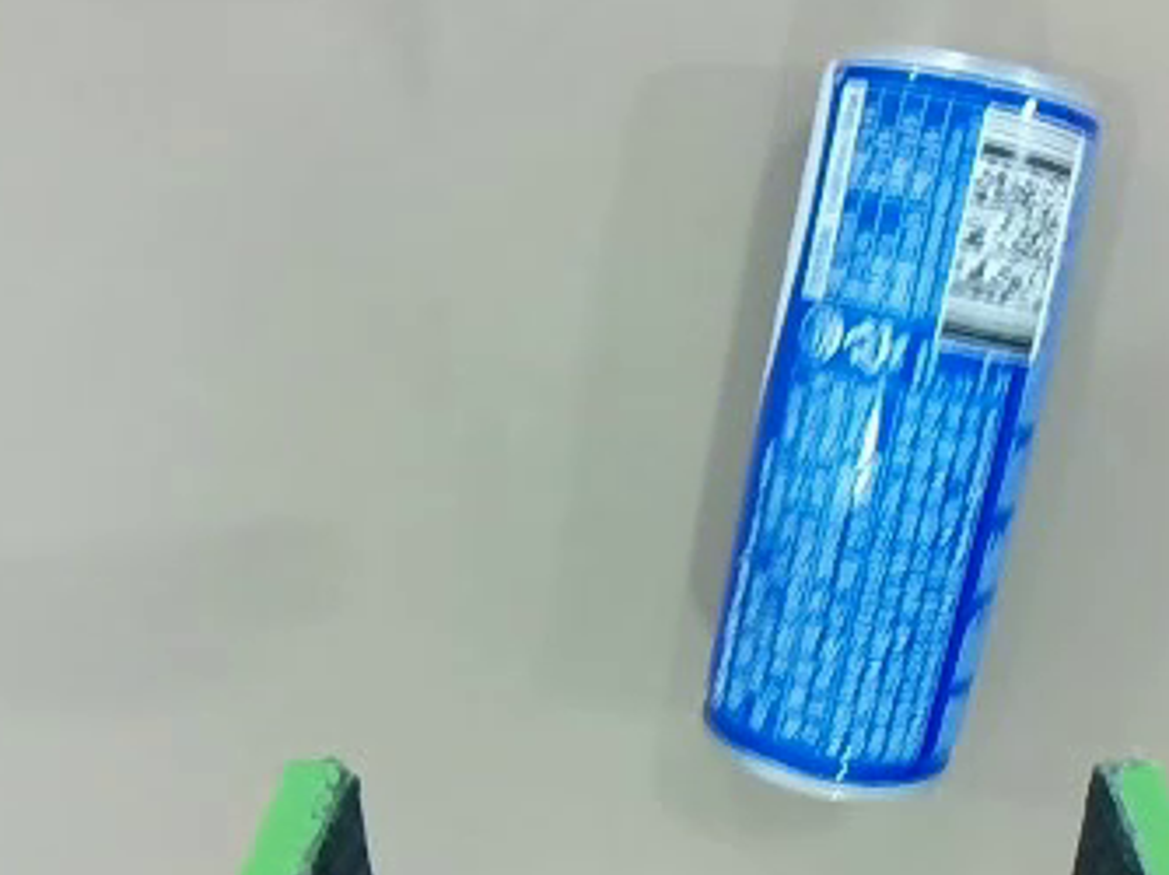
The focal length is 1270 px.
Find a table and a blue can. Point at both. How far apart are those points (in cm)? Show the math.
Table: at (141, 155), depth ≈ 25.5 cm
Blue can: at (901, 467), depth ≈ 22.2 cm
Gap in the image plane ≈ 17.6 cm
Depth gap = 25.5 − 22.2 = 3.3 cm
Total distance = √(gap in the image plane² + depth gap²) = √(17.6² + 3.3²) = 17.9 cm
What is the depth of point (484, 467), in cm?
27.4
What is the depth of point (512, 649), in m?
0.284
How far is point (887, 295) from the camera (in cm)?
21.6
